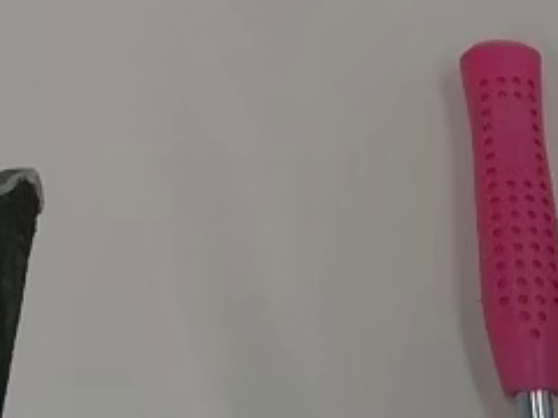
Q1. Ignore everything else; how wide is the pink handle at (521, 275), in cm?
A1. around 2.0 centimetres

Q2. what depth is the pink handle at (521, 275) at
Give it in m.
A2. around 0.238 metres

